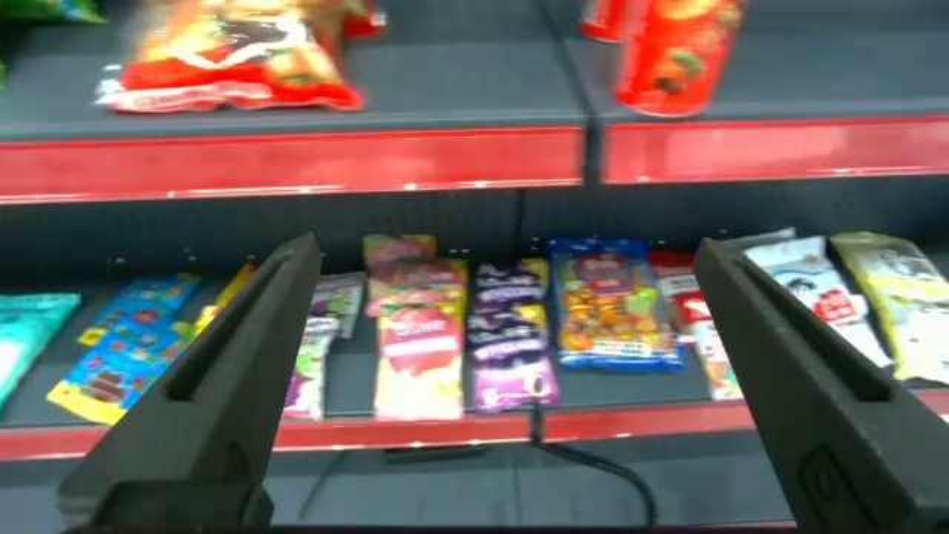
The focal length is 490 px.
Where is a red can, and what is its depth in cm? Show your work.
Position in the image: (676, 46)
Edges: (629, 33), (721, 67)
Size in pixels = sqrt((721 - 629)^2 + (67 - 33)^2) = 98 px
Real size: about 6.1 cm
Distance = focal length * real size / size in pixels = 490 * 6.1 / 98 = 30.5 cm
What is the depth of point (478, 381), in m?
0.644
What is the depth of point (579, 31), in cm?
44.3
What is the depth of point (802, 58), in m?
0.392
